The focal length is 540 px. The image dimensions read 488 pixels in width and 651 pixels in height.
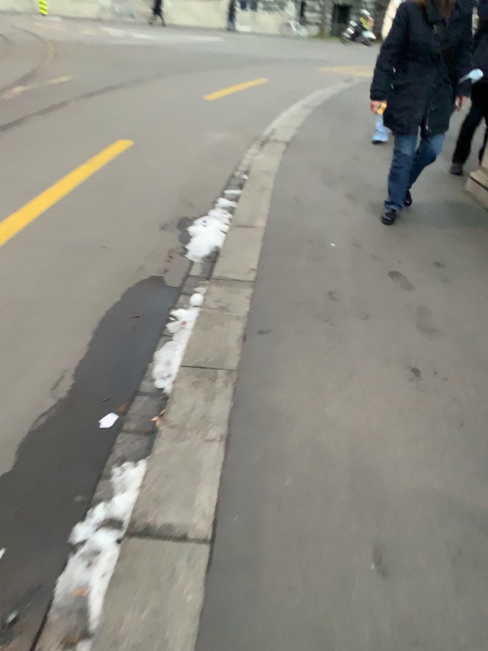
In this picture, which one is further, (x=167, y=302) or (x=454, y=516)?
(x=167, y=302)

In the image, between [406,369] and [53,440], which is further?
[406,369]

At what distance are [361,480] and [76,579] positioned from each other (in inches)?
34.7

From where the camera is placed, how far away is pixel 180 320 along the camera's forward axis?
8.73 feet

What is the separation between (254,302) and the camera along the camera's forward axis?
2.65 meters

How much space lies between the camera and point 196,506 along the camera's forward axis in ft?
5.19

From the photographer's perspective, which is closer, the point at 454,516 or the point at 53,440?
the point at 454,516

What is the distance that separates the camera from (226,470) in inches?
67.1

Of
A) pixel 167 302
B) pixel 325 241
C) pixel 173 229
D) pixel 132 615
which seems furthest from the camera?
pixel 173 229

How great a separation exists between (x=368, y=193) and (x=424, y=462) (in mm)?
2861

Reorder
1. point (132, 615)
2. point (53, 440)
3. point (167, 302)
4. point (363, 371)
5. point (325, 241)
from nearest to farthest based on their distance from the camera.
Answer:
point (132, 615)
point (53, 440)
point (363, 371)
point (167, 302)
point (325, 241)

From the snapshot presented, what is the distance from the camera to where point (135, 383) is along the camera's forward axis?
222cm

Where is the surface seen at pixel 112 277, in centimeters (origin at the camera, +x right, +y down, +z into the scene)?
(-74, -23, 303)

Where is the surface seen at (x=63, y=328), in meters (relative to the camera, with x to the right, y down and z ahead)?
(-0.85, 0.05, 2.55)

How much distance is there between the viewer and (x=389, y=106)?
3420 millimetres

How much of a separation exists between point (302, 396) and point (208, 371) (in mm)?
391

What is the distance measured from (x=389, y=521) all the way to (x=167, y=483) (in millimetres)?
670

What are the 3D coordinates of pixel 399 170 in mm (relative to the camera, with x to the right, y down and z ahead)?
(1045, -991, 3594)

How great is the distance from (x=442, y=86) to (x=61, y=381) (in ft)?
9.39

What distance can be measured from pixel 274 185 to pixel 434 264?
63.9 inches

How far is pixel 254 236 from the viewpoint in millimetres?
3385

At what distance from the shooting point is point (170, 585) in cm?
137

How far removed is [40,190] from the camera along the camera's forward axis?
420 cm
